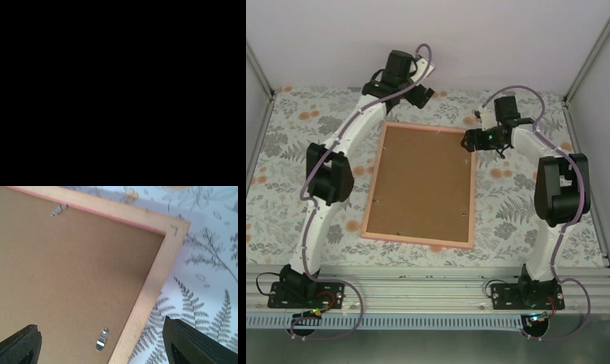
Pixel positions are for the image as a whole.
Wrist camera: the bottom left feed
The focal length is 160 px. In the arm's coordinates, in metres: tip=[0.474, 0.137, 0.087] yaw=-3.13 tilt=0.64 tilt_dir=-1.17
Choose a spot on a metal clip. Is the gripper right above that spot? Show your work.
Metal clip: at (102, 339)
Spot straight below the gripper: (121, 319)
Offset right in the image: about -0.021 m
Offset up in the image: about -0.022 m
Image right, in the arm's axes = (cos(yaw), sin(yaw)) = (cos(-3.13), sin(-3.13)) = (-1.000, -0.012)
Image up, in the arm's axes = (-sin(yaw), cos(yaw)) = (0.012, -1.000)
Move = offset right * image right + offset up * image up = -0.021 * (-1.000, -0.012) + (-0.022) * (0.012, -1.000) = (0.021, 0.022) m
New position = tip + move = (0.474, 0.137) + (0.021, 0.022) = (0.495, 0.159) m
Length of the move = sqrt(0.021^2 + 0.022^2) = 0.030 m
Lined up (within 0.02 m)? 0.030 >= 0.02, so no
